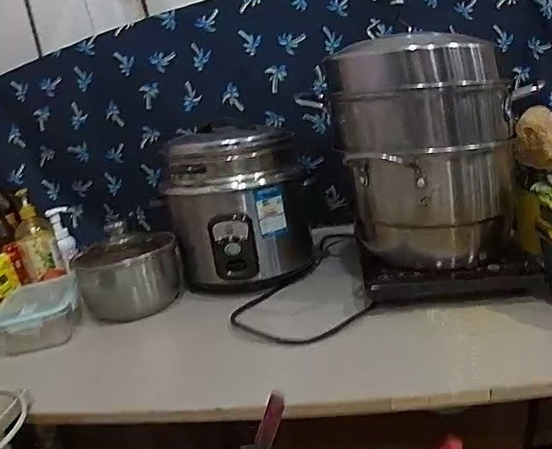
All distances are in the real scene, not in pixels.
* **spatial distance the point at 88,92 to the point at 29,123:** 17.3 centimeters
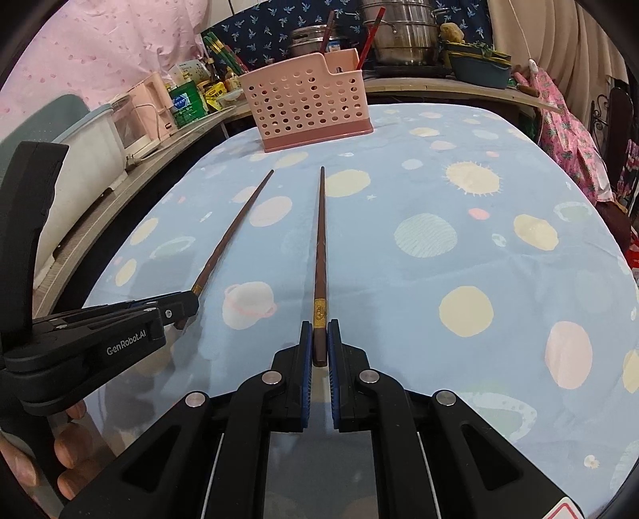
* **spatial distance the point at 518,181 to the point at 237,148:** 49.3 centimeters
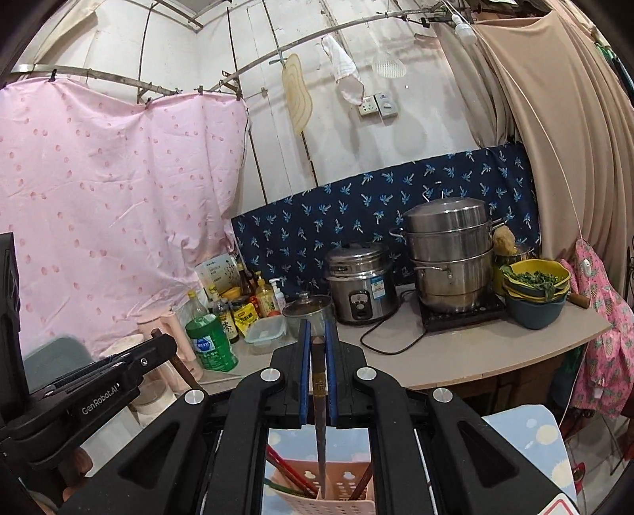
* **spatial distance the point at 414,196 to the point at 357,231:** 28.6 centimeters
